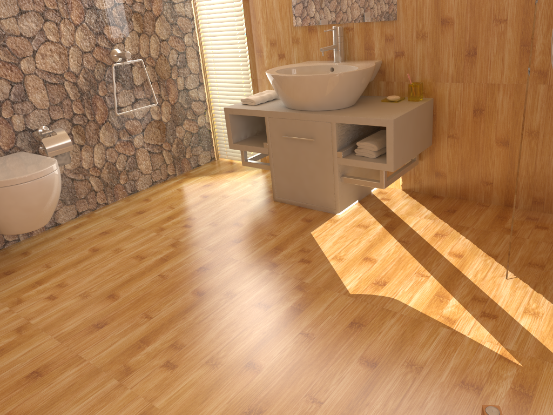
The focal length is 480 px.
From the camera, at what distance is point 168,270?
232cm

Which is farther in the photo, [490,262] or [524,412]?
[490,262]

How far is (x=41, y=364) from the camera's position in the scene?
1766 millimetres

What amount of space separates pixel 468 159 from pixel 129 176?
2.16 meters

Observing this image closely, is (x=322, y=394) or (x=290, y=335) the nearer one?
(x=322, y=394)

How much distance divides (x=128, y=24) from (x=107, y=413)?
7.97 ft

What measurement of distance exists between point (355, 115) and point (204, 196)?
1.22 metres

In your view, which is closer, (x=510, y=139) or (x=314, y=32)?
(x=510, y=139)

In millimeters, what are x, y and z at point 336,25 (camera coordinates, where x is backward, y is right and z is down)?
(-2843, 354, -1079)

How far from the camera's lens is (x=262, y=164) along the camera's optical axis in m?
2.98

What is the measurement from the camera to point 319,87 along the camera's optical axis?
2.50 m

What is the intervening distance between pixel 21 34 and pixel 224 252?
63.4 inches

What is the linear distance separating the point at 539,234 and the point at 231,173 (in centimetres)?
220

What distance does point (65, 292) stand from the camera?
2.23 meters

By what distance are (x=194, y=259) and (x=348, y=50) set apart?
153 centimetres

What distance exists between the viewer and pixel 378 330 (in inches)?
69.3

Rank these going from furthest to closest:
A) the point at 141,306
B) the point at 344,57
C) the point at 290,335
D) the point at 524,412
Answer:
the point at 344,57
the point at 141,306
the point at 290,335
the point at 524,412

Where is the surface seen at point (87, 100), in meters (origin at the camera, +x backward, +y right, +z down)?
(-2.94, -1.16, -0.66)

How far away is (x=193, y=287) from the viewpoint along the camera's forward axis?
216cm

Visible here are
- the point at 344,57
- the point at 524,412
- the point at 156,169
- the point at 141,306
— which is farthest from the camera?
the point at 156,169

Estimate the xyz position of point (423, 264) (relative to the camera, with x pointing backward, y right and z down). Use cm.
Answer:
(-215, 66, 26)

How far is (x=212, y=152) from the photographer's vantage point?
3.85 meters

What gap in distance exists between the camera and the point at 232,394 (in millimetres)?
1539
